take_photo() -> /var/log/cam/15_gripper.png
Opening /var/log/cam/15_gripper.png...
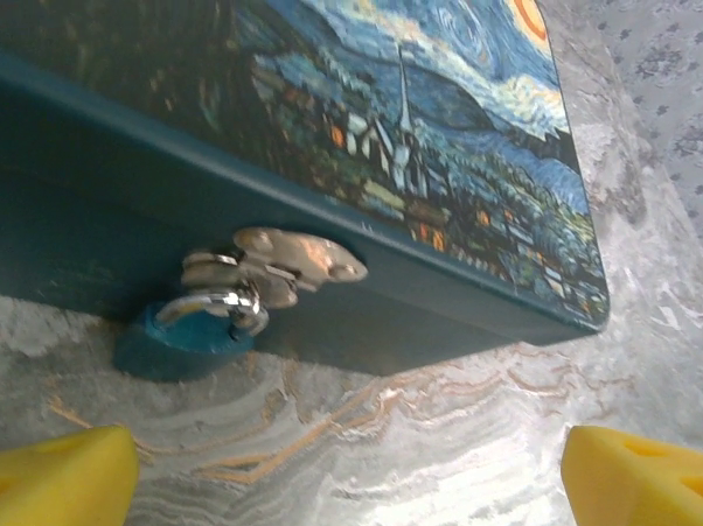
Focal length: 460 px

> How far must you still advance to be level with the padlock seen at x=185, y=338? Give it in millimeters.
14mm
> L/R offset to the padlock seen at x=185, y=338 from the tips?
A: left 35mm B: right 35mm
A
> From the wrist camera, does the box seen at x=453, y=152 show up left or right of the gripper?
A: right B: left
A
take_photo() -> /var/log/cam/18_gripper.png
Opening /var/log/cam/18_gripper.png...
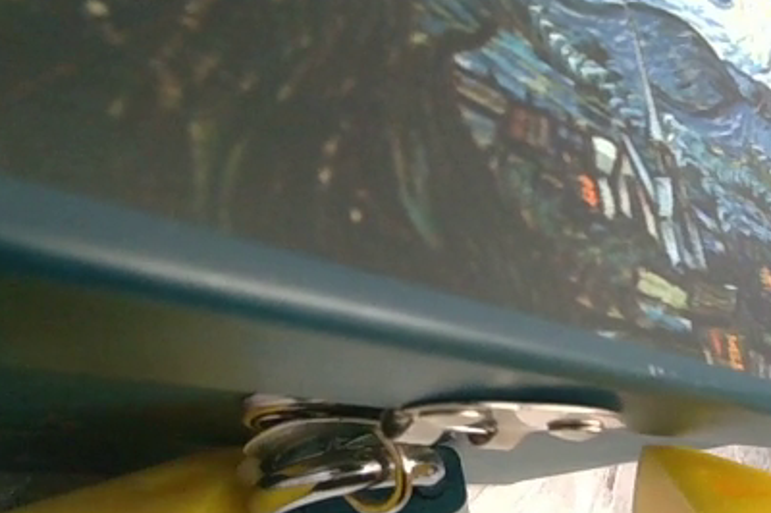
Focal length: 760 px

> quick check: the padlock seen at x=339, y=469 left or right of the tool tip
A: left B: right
A
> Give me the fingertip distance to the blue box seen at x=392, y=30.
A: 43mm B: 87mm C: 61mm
C
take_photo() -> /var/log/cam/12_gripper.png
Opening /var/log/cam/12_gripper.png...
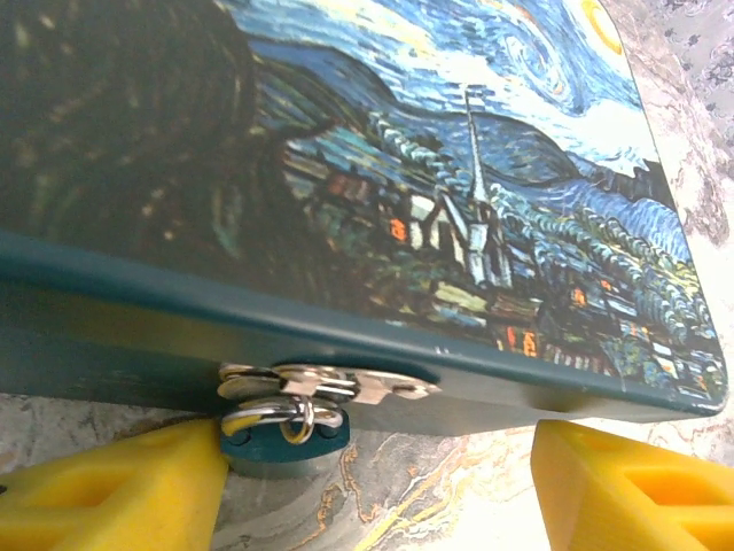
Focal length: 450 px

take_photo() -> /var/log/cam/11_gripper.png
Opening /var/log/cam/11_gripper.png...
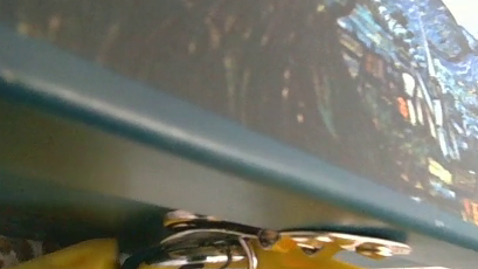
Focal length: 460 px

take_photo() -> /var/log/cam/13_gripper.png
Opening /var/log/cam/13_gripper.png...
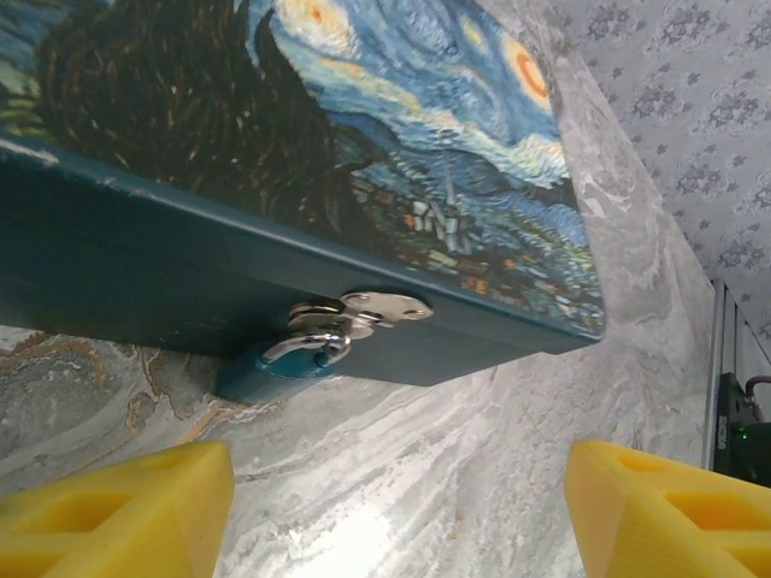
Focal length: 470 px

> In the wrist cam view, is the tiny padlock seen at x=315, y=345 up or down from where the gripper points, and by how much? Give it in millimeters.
Up 8mm
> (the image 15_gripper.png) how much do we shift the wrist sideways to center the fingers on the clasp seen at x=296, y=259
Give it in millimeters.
Left 9mm
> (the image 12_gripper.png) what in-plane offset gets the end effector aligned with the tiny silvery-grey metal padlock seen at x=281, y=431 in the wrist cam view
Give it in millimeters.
Left 19mm, up 7mm
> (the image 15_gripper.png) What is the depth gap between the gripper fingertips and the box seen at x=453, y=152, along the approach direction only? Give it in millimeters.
26mm
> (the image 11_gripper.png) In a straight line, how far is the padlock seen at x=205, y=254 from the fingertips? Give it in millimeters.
17mm
